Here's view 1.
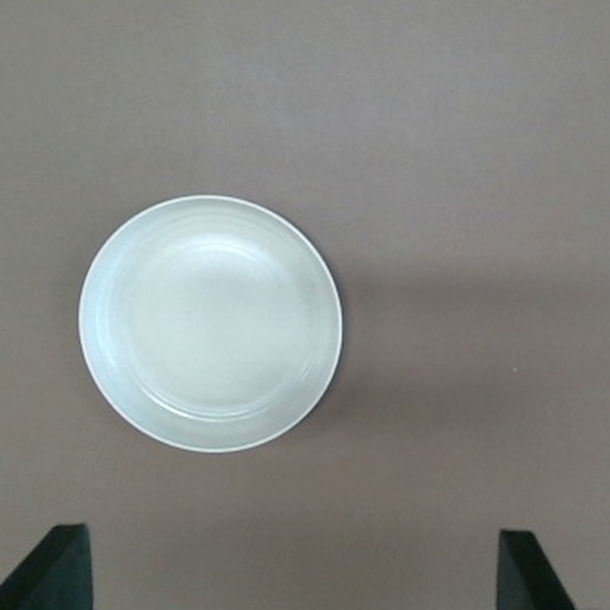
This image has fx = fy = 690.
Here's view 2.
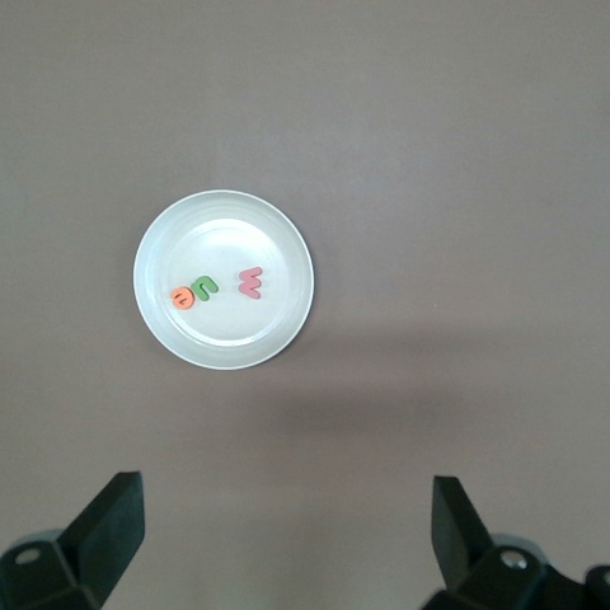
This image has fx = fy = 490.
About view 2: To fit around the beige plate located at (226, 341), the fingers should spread 7.9 inches.
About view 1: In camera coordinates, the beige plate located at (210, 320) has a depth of 21.4 inches.
